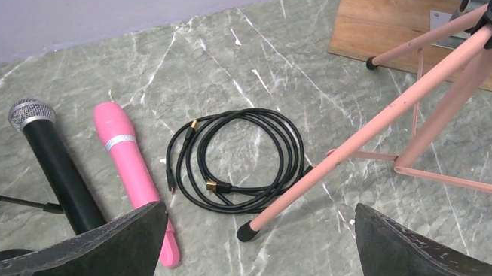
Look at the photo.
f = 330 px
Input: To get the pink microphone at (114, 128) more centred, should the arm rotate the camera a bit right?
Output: no
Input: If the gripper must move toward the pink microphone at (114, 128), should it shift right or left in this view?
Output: left
